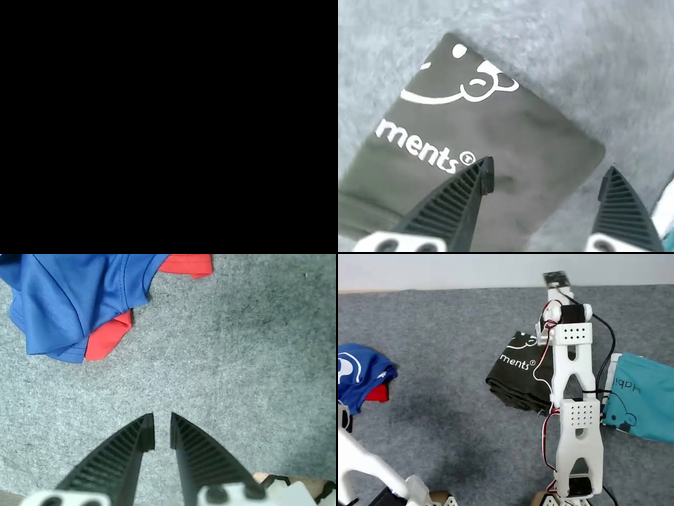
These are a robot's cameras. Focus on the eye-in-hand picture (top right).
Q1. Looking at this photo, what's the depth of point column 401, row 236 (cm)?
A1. 7.4 centimeters

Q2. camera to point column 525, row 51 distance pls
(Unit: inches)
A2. 7.8 inches

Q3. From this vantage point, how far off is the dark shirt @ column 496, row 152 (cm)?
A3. 20.5 centimeters

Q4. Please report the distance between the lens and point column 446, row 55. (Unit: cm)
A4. 19.7 centimeters

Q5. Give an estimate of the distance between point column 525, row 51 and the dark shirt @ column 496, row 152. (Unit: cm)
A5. 8.9 centimeters

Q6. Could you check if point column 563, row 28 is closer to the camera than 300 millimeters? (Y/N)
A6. Y

